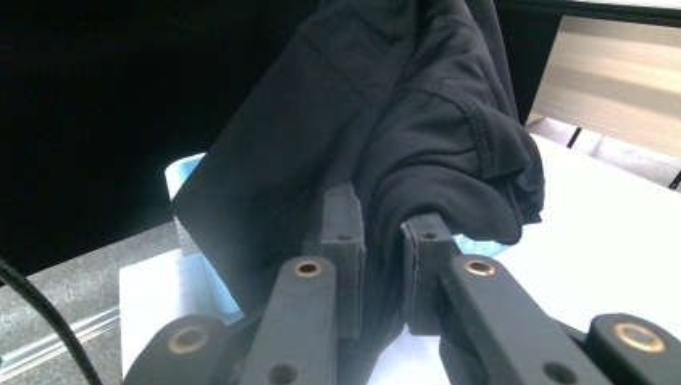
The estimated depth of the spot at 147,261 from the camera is 35.2 cm.
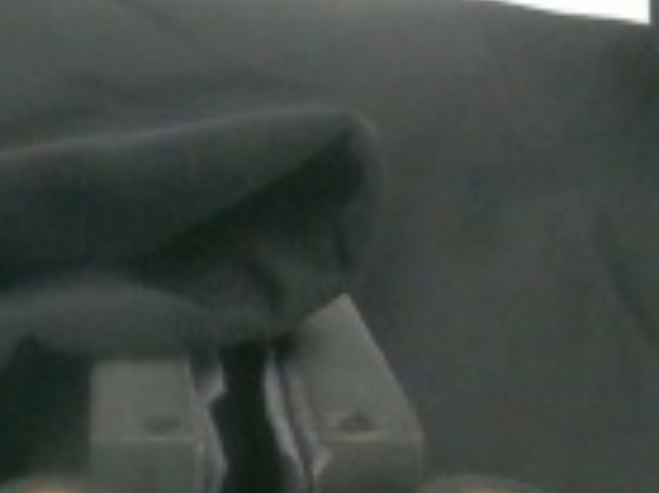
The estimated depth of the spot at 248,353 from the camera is 10.6 cm.
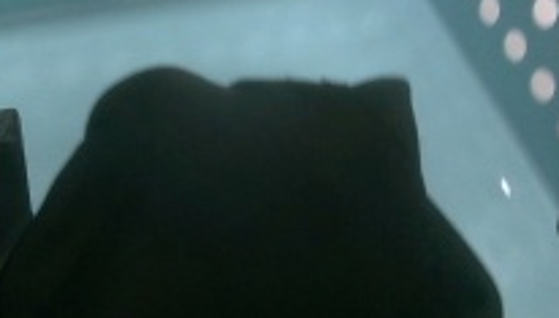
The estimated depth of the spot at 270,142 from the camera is 16.8 cm.
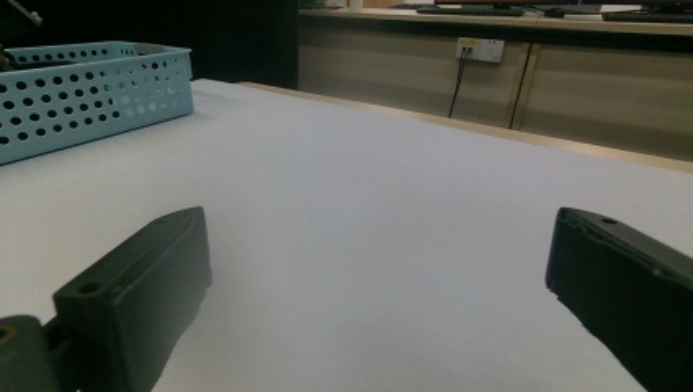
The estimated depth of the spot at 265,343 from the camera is 17.6 cm.
